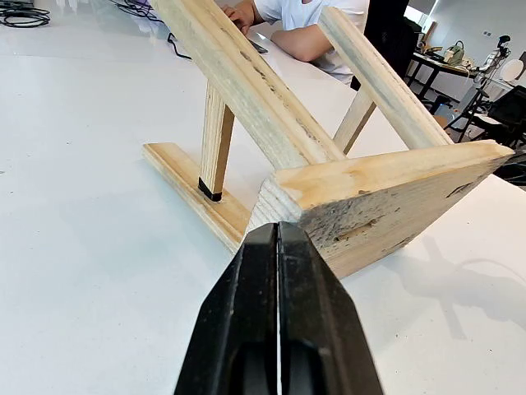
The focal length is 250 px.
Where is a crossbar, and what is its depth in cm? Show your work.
Pixel: (215, 140)
Endpoints: (202, 140), (230, 142)
Size in pixels = √((230 − 202)² + (142 − 140)²) = 28 px
True size ≈ 2.2 cm
Distance from the camera = focal length × true size / size in pixels = 250 × 2.2 / 28 = 19.6 cm
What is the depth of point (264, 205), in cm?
10.6
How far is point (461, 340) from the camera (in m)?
0.221
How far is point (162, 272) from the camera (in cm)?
18.8
